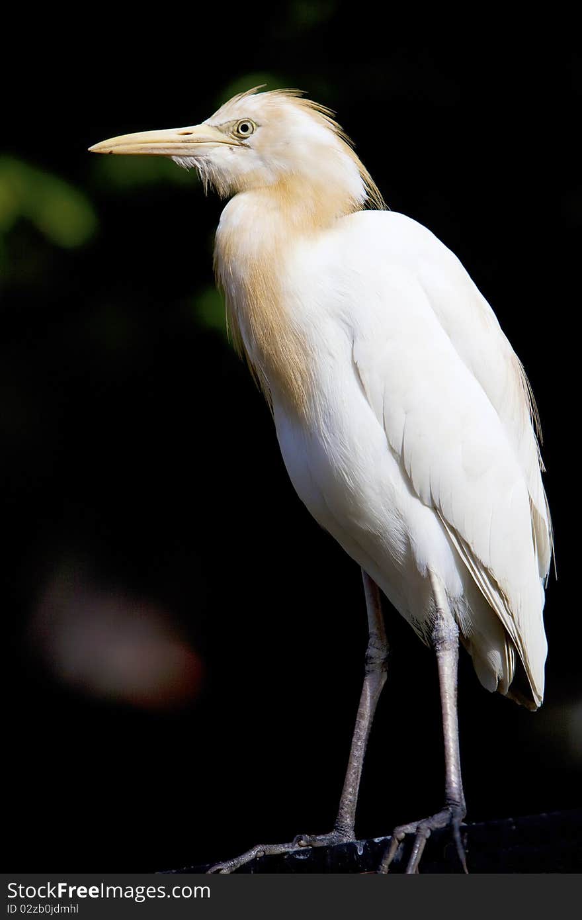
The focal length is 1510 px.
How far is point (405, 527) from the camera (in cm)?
73.1
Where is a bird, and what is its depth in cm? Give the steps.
Location: (381, 412)
Edges: (260, 87), (464, 865)
Size in pixels = sqrt((464 - 260)^2 + (865 - 87)^2) = 804 px
Real size: about 40.0 cm
Depth = focal length * real size / size in pixels = 1510 * 40.0 / 804 = 75.1 cm
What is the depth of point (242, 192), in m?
0.795
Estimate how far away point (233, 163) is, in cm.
79.6
